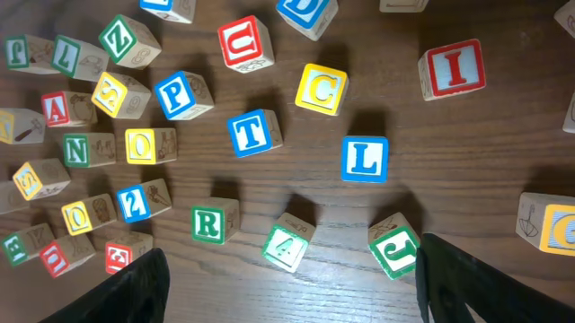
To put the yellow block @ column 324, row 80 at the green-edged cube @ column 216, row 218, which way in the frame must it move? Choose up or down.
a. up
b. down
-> b. down
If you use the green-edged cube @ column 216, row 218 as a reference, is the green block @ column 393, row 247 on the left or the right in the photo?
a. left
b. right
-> b. right
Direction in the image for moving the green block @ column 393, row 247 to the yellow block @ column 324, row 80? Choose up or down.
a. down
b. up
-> b. up
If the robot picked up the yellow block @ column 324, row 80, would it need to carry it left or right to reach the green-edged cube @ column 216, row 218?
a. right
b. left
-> b. left
